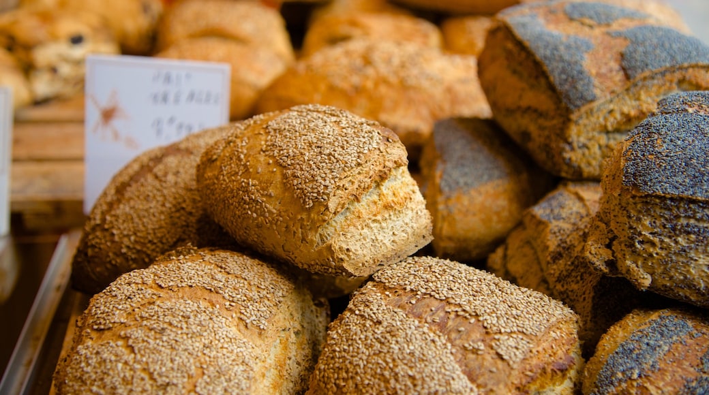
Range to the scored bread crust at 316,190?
Its depth is about 48.1 cm.

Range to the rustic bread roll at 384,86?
Its depth is about 74.0 cm.

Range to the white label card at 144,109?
Its depth is about 72.6 cm.

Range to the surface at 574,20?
Its depth is about 60.3 cm.

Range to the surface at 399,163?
Its depth is about 50.9 cm.

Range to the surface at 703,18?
Its depth is about 91.6 cm.

